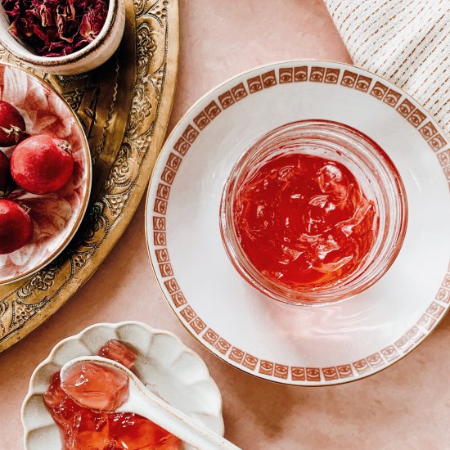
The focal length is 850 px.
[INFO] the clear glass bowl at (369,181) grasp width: 3 inches
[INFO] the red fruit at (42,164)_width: 1 inch
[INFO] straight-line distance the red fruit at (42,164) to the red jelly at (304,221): 5 inches
